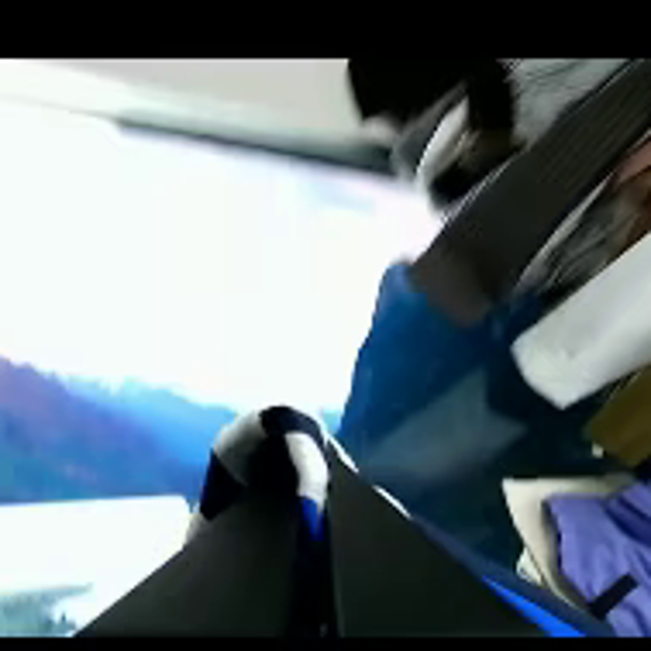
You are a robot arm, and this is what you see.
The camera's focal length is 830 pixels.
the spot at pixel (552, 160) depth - 98.7 centimeters
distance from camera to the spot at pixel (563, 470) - 102.4 centimeters
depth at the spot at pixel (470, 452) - 100.3 centimeters
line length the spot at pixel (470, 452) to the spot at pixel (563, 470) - 12.2 centimeters
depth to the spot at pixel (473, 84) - 108.5 centimeters
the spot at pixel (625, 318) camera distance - 93.4 centimeters
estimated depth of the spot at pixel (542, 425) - 103.9 centimeters
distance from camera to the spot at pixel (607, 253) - 100.8 centimeters
